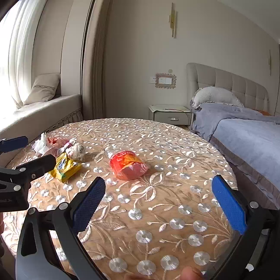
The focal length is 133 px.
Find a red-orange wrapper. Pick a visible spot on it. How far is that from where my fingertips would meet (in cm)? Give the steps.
Where the fingertips would meet: at (159, 177), depth: about 12.9 cm
Red-orange wrapper: at (127, 164), depth: about 26.2 cm
Forward = object depth - fingertip depth = 26.2 - 12.9 = 13.3 cm
Right of the fingertips: about -6.4 cm
Down from the fingertips: about 1.1 cm
Distance = sqrt(forward^2 + right^2 + down^2) = sqrt(13.3^2 + (-6.4)^2 + 1.1^2) = 14.8 cm
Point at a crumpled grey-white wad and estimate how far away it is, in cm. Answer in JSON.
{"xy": [77, 152], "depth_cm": 30.6}
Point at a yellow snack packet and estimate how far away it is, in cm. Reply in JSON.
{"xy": [65, 166], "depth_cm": 27.4}
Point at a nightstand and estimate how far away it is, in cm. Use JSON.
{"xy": [170, 114], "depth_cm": 143.4}
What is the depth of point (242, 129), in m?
0.868
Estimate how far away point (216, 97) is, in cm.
148.2
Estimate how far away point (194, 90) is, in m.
1.552
